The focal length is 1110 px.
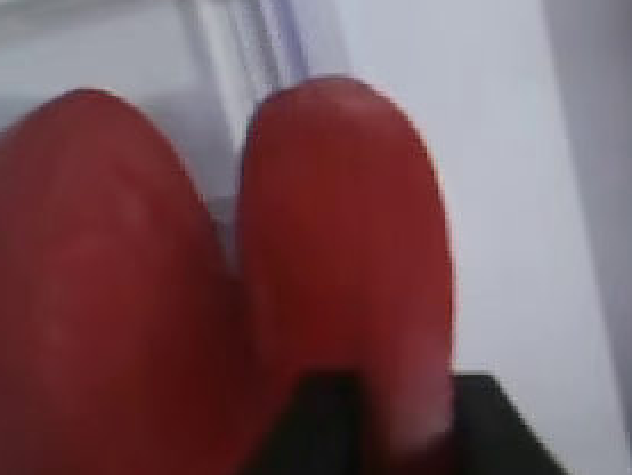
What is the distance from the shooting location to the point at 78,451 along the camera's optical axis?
125 millimetres

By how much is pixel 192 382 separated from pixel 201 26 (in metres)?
0.063

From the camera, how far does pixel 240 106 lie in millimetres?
182

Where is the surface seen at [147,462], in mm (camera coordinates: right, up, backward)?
(-19, -26, -132)

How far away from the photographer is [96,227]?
0.440 ft

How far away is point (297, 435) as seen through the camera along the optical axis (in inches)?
4.01

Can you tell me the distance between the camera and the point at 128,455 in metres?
0.130

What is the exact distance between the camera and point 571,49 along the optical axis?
0.557 feet

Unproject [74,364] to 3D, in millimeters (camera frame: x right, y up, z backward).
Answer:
(-26, -14, -126)

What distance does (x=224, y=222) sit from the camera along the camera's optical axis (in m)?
0.186

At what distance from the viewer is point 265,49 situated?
178 millimetres

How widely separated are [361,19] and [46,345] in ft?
0.251

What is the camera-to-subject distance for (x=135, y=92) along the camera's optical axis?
0.184m

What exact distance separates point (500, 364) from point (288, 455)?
0.318 ft

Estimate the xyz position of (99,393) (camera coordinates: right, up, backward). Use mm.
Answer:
(-24, -17, -128)

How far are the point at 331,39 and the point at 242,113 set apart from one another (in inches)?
0.76
